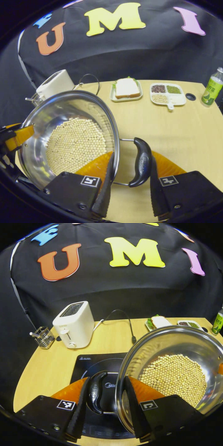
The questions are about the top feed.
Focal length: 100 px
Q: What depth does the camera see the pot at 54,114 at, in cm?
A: 24.1 centimetres
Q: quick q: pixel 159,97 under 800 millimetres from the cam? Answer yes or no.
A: Yes
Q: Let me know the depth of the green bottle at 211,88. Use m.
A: 0.224 metres
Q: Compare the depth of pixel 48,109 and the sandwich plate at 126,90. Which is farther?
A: The sandwich plate at 126,90
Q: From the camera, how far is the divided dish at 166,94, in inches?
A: 15.1 inches
